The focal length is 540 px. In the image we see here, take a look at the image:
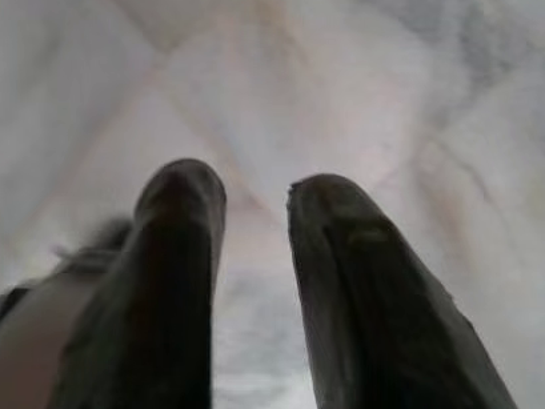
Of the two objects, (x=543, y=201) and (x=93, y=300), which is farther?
(x=543, y=201)

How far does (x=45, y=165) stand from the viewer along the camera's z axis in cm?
61.7

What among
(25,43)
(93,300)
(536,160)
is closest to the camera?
(93,300)

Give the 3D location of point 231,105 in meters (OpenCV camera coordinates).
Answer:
(-0.050, -0.118, 0.629)

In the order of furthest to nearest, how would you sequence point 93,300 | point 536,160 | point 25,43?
point 536,160 > point 25,43 > point 93,300

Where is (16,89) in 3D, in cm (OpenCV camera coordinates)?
(-30.1, -13.4, 59.9)

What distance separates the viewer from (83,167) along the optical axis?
62.2cm

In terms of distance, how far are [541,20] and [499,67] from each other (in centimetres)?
7.3

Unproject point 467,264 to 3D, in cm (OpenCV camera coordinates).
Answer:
(23.8, 7.2, 69.5)

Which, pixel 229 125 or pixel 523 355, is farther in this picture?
pixel 523 355

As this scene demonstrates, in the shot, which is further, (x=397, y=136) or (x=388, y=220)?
(x=397, y=136)

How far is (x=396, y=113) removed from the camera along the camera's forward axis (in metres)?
0.651

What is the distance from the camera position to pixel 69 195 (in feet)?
2.052

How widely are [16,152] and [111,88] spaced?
0.136m

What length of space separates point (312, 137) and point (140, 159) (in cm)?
20.6

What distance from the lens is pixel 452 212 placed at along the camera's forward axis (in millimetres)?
681

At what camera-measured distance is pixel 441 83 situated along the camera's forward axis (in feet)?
2.132

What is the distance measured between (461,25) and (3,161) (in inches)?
22.29

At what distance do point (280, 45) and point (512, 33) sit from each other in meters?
0.276

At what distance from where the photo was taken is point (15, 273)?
0.635 metres

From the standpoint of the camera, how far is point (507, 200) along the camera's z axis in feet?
2.248

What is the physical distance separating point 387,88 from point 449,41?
0.092 metres

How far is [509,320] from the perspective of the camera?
713 millimetres
